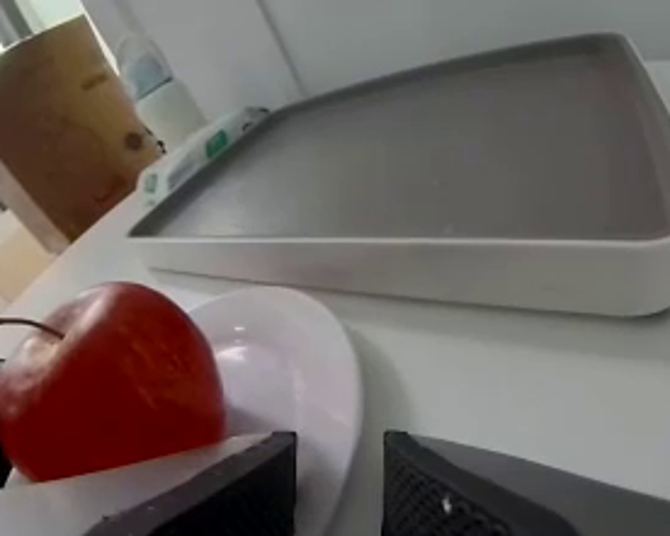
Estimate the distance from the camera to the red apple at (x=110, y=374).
Estimated at 4.2 inches.
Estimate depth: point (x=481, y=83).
10.7 inches, roughly.
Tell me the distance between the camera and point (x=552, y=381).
The camera is 4.1 inches from point (x=552, y=381).
